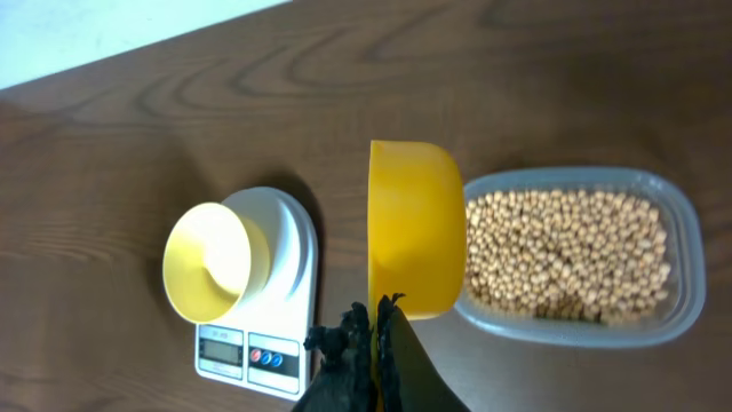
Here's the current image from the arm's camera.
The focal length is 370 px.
What depth would a depth sensor at the camera report for the surface at (382, 191)? Round it. -> 0.11 meters from the camera.
From the camera, how far is the surface at (25, 57)? Round it. -> Looks like 0.66 meters.
Who's farther from the camera here, the surface at (623, 40) or the surface at (90, 29)? -> Looks like the surface at (90, 29).
How far off is the surface at (623, 40) from the surface at (25, 57)? Round it. -> ~0.91 meters
